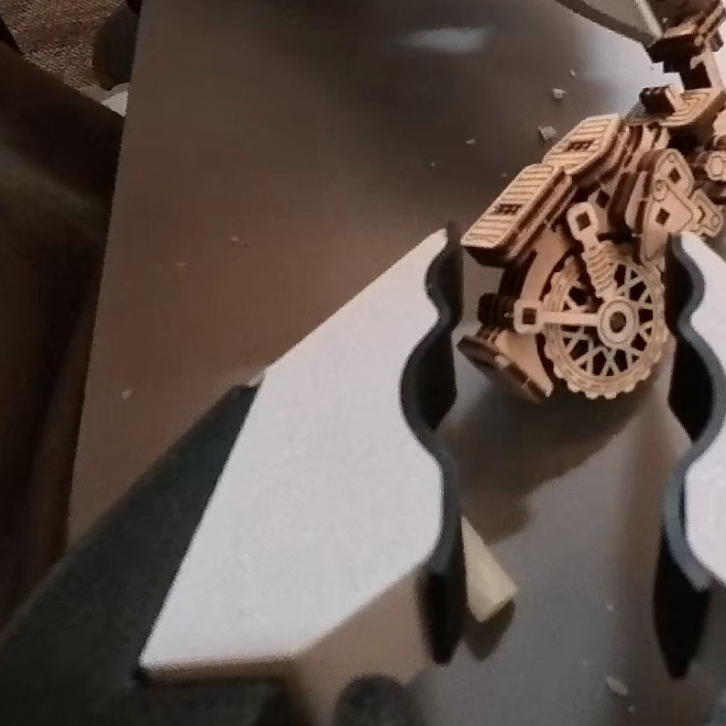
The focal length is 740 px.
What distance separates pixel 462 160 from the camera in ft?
0.641

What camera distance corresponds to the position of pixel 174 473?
91mm

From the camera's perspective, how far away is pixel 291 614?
2.86 inches

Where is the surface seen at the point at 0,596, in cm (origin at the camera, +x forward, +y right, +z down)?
(18.8, -7.1, 4.7)

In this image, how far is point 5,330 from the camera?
208 mm

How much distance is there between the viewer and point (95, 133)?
0.256 m

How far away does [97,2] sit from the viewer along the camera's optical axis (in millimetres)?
1364

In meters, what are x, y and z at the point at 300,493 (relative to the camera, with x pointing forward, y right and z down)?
(0.084, -0.005, 0.013)

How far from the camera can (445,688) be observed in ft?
0.500

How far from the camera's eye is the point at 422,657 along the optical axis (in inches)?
3.06

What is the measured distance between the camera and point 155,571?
80 millimetres
